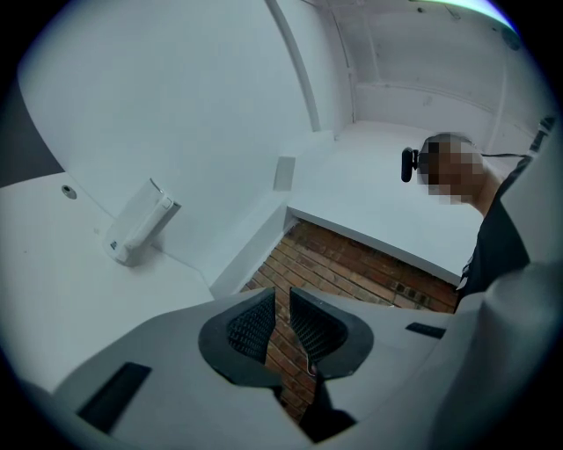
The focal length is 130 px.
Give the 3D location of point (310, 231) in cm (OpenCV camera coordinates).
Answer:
(19.6, 4.9, 83.0)

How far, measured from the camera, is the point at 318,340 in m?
0.07

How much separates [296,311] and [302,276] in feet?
2.06

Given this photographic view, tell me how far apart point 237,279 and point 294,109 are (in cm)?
117.4

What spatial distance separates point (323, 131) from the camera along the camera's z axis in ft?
3.10

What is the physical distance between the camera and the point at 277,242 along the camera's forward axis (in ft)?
2.82

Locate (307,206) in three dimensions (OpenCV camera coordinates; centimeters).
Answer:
(16.7, -10.6, 77.3)

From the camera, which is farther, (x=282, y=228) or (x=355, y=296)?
(x=282, y=228)

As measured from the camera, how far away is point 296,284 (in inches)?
26.07

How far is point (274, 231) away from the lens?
82.6 centimetres

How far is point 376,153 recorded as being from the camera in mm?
848

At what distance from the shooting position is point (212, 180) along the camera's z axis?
59.2cm

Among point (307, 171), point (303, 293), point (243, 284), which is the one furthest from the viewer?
point (307, 171)

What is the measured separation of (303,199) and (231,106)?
0.64m

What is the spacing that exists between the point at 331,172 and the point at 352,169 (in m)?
0.15

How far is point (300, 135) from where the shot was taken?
0.90 m

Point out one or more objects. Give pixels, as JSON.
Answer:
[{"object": "kettle", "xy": [141, 221]}]
